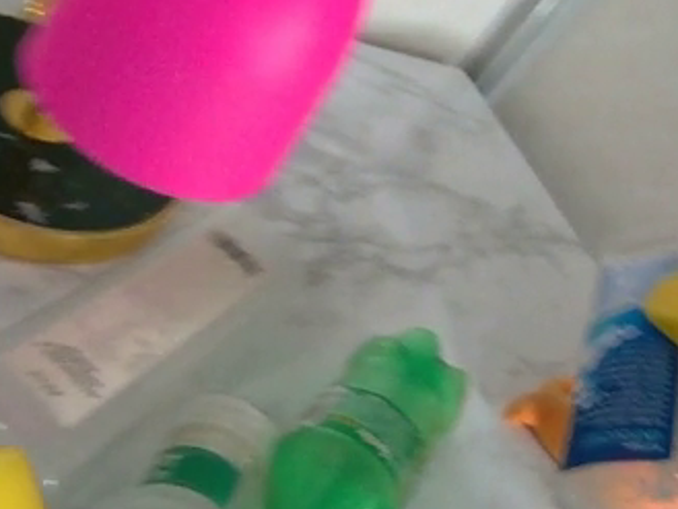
Question: Is it true that the blue-capped bottle at (652, 444) is anywhere but the right half of the image?
Answer: No.

Question: If someone meant to list the green bottle at (341, 474) and the blue-capped bottle at (652, 444) from right to left but mistakenly went left to right, which would they name first, the blue-capped bottle at (652, 444) or the green bottle at (341, 474)?
Answer: The green bottle.

